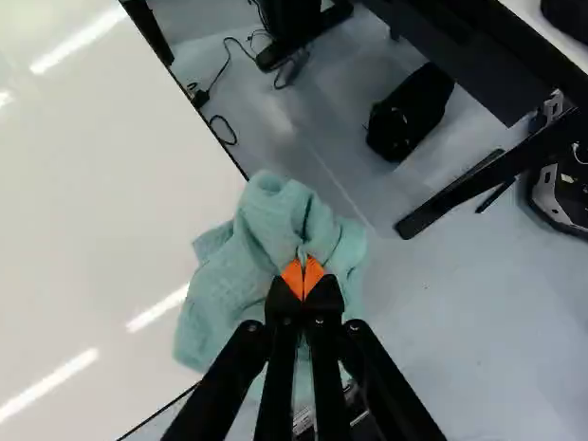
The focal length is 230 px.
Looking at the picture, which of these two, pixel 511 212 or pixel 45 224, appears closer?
pixel 45 224

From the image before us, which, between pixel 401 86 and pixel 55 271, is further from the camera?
pixel 401 86

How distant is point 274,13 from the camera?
3.545 ft

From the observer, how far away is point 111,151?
0.891ft

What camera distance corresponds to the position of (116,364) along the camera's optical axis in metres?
0.208

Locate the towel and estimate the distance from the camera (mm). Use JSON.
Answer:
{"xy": [237, 281], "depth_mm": 184}

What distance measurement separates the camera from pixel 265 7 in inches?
42.62

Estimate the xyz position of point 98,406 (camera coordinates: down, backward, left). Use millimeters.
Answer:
(172, -201, 181)

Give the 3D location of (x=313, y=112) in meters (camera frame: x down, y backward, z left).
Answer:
(-0.533, -1.138, -0.098)

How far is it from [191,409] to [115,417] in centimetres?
20.1

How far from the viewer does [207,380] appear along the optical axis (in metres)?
0.095

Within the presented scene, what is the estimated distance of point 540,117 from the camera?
0.981 meters

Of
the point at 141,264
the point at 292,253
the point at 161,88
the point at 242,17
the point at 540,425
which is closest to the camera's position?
the point at 292,253

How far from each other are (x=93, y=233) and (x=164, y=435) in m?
0.247

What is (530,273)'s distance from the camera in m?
0.867

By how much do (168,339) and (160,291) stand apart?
46 millimetres

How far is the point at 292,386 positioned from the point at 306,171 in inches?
40.13

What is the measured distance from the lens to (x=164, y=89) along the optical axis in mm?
289
